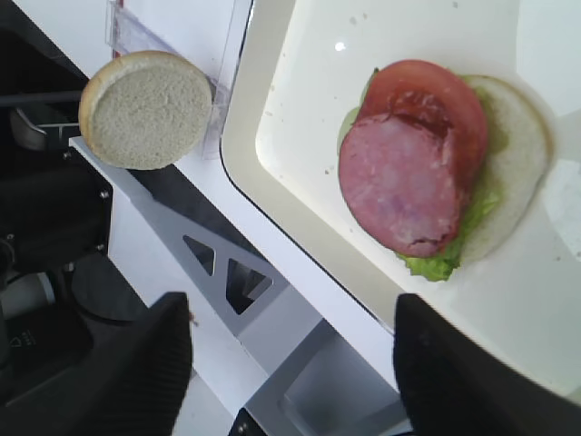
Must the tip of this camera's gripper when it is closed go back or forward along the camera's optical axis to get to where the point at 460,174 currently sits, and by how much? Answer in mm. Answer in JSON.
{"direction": "forward", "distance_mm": 56}

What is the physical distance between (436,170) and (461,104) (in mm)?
27

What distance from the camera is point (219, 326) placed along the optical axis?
20.50 inches

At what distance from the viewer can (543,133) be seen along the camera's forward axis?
0.179 meters

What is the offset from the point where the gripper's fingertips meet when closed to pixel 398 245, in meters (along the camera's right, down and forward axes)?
(0.049, -0.014, 0.084)

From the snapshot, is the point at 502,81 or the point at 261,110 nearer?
the point at 502,81

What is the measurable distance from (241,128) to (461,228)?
161 mm

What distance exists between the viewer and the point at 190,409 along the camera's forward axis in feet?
1.883

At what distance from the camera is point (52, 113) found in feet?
5.126

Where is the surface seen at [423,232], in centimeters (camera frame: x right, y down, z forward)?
(5.6, 1.2, 19.2)

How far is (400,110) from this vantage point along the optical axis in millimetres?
194

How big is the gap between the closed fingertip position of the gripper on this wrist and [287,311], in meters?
0.455

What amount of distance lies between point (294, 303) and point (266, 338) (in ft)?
0.202

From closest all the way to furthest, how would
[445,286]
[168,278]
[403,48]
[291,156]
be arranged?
[403,48]
[445,286]
[291,156]
[168,278]

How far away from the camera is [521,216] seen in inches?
7.77

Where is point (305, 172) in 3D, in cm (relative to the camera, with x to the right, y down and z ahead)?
(0.8, -2.1, 28.8)

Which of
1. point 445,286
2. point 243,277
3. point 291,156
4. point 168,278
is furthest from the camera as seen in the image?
point 243,277

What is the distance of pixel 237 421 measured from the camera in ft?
1.221

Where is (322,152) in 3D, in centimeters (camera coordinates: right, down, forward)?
(1.8, -3.2, 27.3)

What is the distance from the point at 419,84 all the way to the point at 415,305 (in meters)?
0.111

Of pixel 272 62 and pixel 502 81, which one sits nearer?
pixel 502 81

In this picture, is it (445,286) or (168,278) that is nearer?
(445,286)

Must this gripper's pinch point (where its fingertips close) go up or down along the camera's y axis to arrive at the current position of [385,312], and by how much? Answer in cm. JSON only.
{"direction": "down", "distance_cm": 2.8}

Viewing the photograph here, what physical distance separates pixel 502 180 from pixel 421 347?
118mm

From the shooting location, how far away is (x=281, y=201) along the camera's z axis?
29.6cm

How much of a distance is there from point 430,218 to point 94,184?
35.1cm

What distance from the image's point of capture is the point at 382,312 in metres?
0.251
